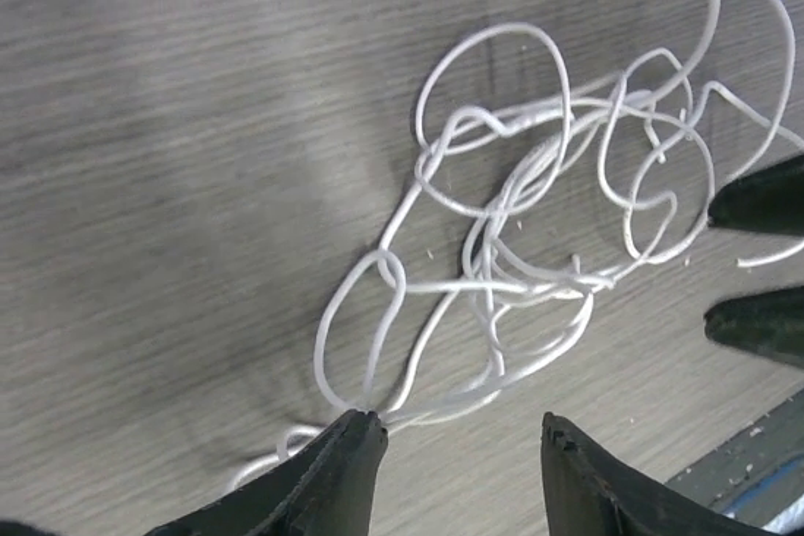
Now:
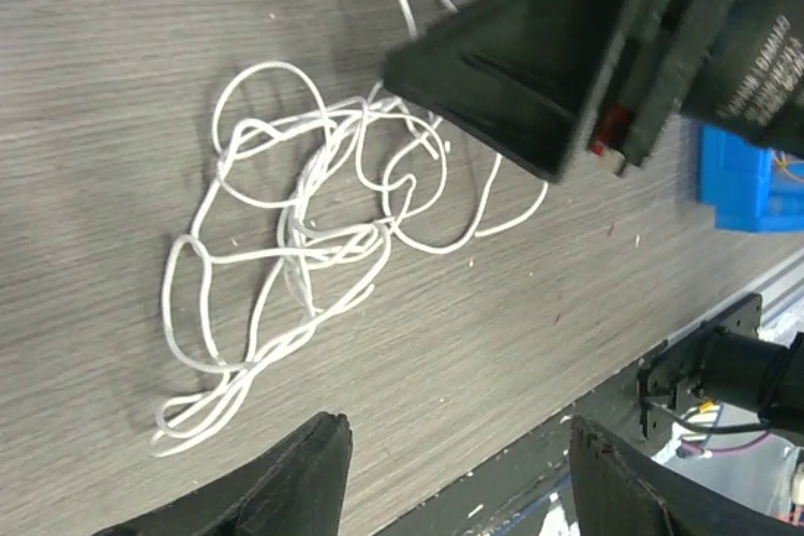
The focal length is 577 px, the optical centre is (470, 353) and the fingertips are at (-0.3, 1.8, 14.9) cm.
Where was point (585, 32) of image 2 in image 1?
out of view
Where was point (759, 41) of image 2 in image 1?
out of view
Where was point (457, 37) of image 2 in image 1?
out of view
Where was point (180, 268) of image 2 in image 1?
[359, 292]
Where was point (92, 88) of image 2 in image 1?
[279, 68]
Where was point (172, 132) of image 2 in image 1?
[369, 119]
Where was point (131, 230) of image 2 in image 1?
[316, 248]
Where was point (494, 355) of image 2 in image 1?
[694, 367]
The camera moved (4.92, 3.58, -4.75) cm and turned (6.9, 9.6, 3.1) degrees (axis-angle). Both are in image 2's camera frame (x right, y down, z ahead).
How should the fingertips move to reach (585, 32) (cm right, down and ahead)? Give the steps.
In image 1: out of view, so can't triangulate
Estimated depth ≈ 17.7 cm
Right of the camera = (x - centre x) · depth / focal length = (585 - 470) · 17.7 / 577 = 3.5 cm
Down from the camera = (y - centre y) · depth / focal length = (32 - 353) · 17.7 / 577 = -9.8 cm
Offset = (right, down, depth) - fingertips = (3.5, -9.8, 17.7) - (-0.3, 1.8, 14.9) = (3.8, -11.6, 2.8) cm
If I closed now, would that point be between the fingertips? no
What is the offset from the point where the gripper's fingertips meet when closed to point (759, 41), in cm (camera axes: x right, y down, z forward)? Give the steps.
In image 1: out of view, so can't triangulate
Estimated depth ≈ 16.9 cm
Right of the camera ≈ 8.6 cm
Down from the camera ≈ -9.3 cm
Offset = (right, down, depth) - fingertips = (8.6, -9.3, 16.9) - (-0.3, 1.8, 14.9) = (8.9, -11.1, 2.0) cm
If I closed now, would that point be between the fingertips? no
